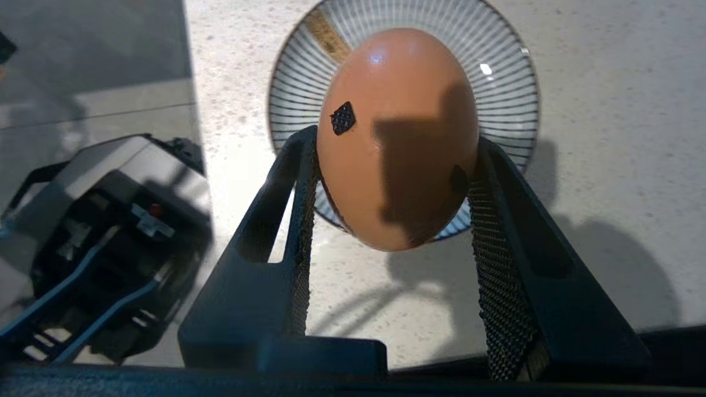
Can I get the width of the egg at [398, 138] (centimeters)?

Just about 4.2 centimeters.

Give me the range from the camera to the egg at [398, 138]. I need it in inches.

About 3.8 inches from the camera.

